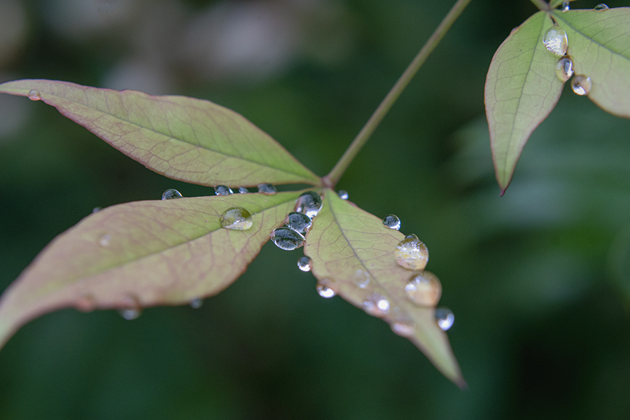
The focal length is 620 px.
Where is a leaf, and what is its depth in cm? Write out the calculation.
Pixel: (374, 257)
Edges: (320, 211), (463, 385)
Size in the image = √((463 - 320)² + (385 - 211)²) = 225 px
Real size ≈ 3.2 cm
Distance from the camera = focal length · real size / size in the image = 620 · 3.2 / 225 = 8.8 cm
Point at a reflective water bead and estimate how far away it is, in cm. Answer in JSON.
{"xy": [424, 289], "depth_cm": 8.0}
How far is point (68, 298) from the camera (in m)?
0.07
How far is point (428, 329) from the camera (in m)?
0.07
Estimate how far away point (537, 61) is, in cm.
9.8
